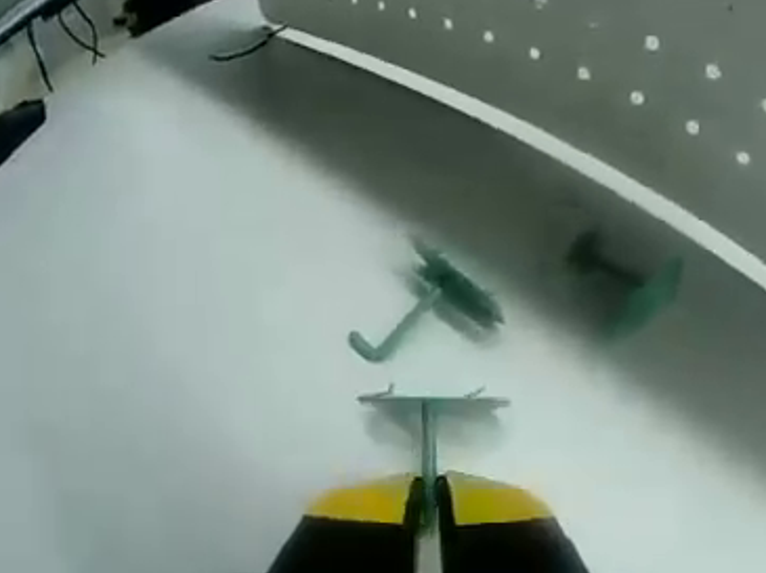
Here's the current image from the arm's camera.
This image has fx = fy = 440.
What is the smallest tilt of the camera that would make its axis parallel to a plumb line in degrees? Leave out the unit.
35
